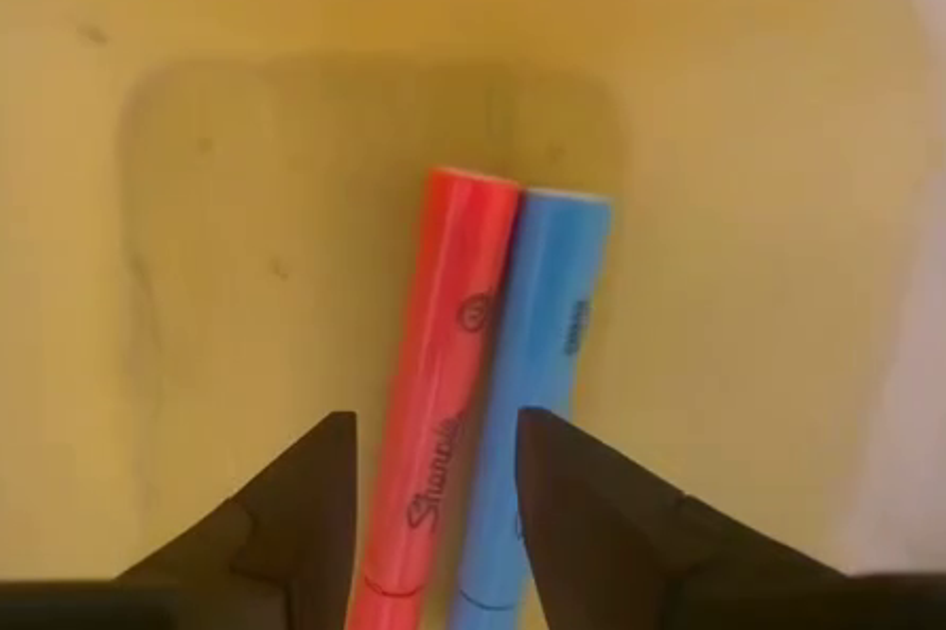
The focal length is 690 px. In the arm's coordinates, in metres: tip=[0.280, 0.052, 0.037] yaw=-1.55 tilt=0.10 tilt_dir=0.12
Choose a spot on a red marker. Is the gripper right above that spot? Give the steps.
Red marker: pixel (431, 421)
Where the gripper would land: (430, 369)
Gap right in the image ≈ 0.001 m
Gap up in the image ≈ -0.011 m
Image right, in the arm's axes = (cos(yaw), sin(yaw)) = (cos(-1.55), sin(-1.55)) = (0.021, -1.000)
Image up, in the arm's axes = (-sin(yaw), cos(yaw)) = (1.000, 0.021)
Move = gap right * image right + gap up * image up = 0.001 * (0.021, -1.000) + (-0.011) * (1.000, 0.021) = (-0.011, -0.001) m
Goal = tip + move = (0.280, 0.052) + (-0.011, -0.001) = (0.269, 0.051) m
Distance to move = sqrt((-0.011)^2 + (-0.001)^2) = 0.011 m
Lined up (within 0.02 m)? 0.011 < 0.02, so yes
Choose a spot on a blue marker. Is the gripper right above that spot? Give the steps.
Blue marker: pixel (537, 327)
Where the gripper would land: (430, 369)
Gap right in the image ≈ 0.022 m
Gap up in the image ≈ 0.008 m
Image right, in the arm's axes = (cos(yaw), sin(yaw)) = (cos(-1.55), sin(-1.55)) = (0.021, -1.000)
Image up, in the arm's axes = (-sin(yaw), cos(yaw)) = (1.000, 0.021)
Move = gap right * image right + gap up * image up = 0.022 * (0.021, -1.000) + 0.008 * (1.000, 0.021) = (0.008, -0.022) m
Goal = tip + move = (0.280, 0.052) + (0.008, -0.022) = (0.288, 0.030) m
Distance to move = sqrt(0.008^2 + (-0.022)^2) = 0.023 m
Lined up (within 0.02 m)? 0.023 >= 0.02, so no
